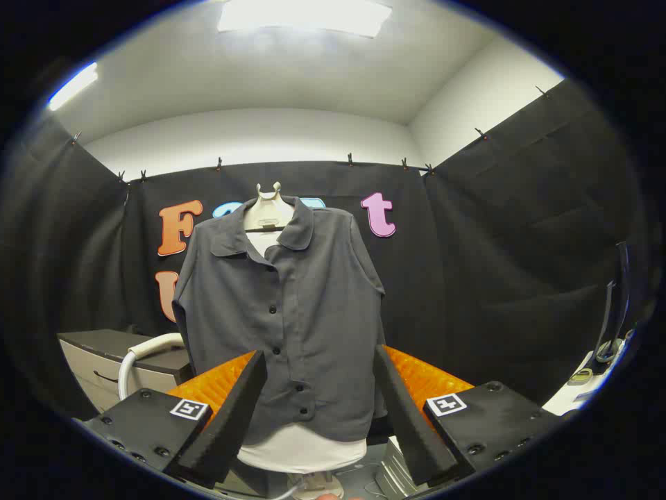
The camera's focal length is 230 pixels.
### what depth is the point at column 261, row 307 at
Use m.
0.45

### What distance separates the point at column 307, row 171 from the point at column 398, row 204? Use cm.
61

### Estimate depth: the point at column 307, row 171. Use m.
1.35

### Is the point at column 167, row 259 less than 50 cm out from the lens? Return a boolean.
False

